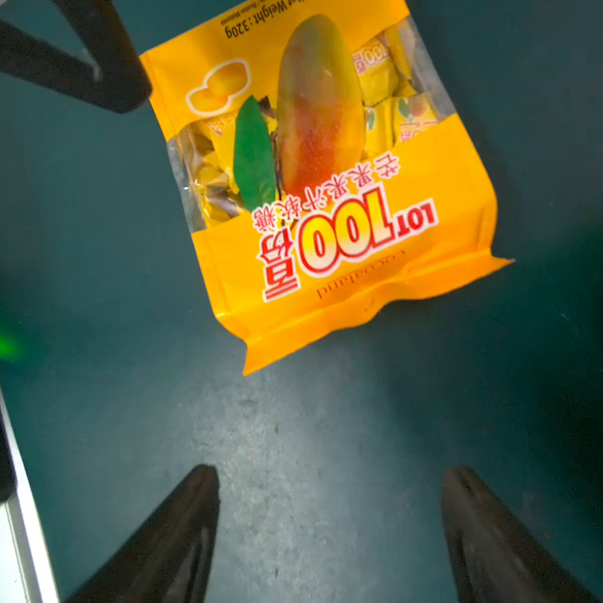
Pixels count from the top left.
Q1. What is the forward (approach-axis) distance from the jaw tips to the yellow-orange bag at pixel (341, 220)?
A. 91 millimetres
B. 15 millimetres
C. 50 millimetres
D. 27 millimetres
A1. A.

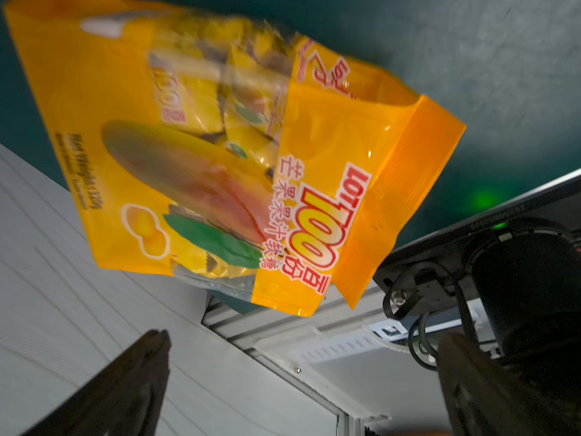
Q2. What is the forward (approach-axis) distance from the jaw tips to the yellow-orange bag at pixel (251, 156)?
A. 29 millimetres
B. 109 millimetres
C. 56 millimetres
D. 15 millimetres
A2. C.

